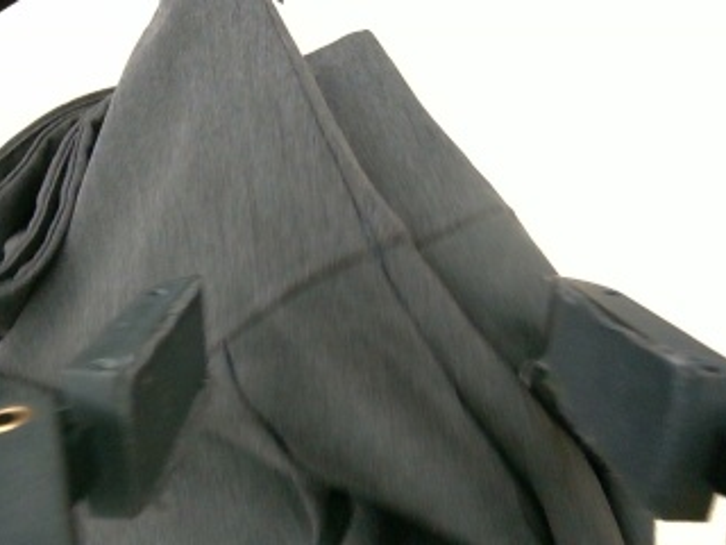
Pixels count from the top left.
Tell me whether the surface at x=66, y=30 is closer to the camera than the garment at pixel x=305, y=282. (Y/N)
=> N.
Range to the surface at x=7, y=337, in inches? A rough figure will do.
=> 6 in.
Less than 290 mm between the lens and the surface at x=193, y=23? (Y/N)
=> Y.
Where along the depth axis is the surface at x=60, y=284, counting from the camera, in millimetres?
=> 163 mm.
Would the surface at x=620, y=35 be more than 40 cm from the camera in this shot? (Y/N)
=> N.
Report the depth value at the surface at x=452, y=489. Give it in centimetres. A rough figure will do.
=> 12 cm.
